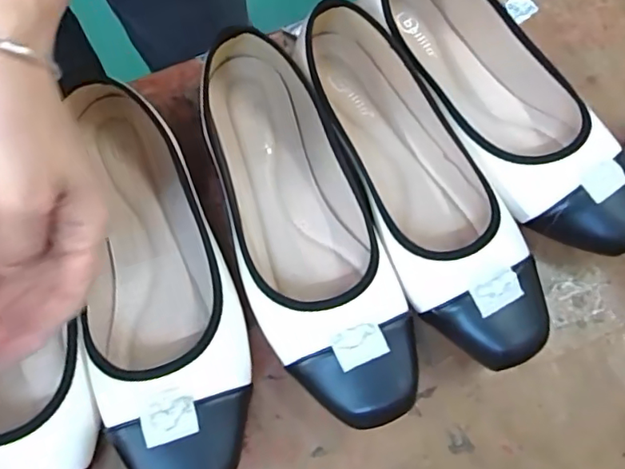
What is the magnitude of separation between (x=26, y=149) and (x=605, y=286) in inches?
13.29

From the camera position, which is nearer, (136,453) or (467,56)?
(136,453)

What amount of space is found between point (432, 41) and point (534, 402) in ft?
0.807

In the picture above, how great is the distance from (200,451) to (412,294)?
0.470ft

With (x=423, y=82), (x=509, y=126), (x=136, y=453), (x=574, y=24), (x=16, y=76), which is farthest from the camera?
(x=574, y=24)

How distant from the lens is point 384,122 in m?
0.368

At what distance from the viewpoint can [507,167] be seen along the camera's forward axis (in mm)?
342

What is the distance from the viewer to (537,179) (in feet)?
1.108

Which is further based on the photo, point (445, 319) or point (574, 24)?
point (574, 24)

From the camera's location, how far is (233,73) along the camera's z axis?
35.9 centimetres

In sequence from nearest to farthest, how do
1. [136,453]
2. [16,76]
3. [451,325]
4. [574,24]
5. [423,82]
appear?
[16,76]
[136,453]
[451,325]
[423,82]
[574,24]

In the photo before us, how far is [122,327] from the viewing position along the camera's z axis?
0.317 metres

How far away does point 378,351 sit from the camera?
0.294m

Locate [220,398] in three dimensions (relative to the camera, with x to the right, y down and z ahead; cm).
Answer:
(-5.0, 8.9, 29.6)

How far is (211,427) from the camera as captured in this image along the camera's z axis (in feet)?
0.951

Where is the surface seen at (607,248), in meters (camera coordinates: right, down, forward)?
(0.181, 0.009, 0.339)

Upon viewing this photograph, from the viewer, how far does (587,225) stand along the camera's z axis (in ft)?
1.086

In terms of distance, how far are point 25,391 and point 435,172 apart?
28.0 cm

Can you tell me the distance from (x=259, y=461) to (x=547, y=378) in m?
0.179

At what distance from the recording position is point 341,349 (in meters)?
0.293

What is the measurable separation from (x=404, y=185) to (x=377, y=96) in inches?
2.54

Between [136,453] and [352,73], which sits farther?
[352,73]

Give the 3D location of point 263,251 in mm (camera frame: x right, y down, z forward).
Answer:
(-31, 10, 340)
